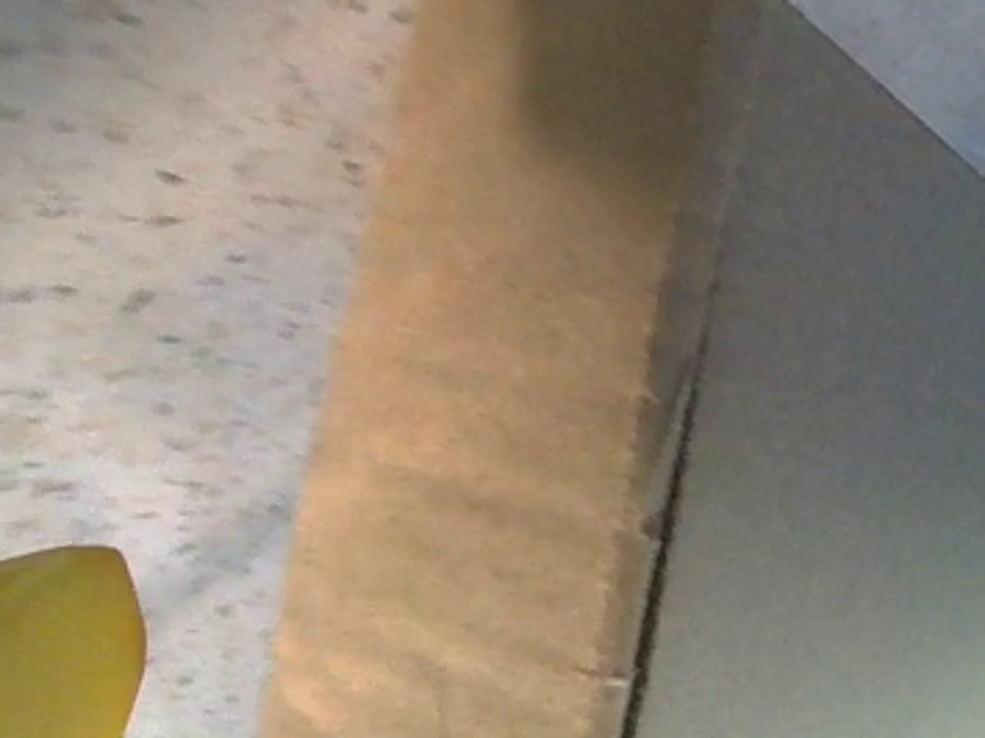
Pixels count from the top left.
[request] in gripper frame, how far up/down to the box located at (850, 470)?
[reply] 2.9 centimetres down
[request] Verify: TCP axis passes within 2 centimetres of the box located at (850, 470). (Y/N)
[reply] N
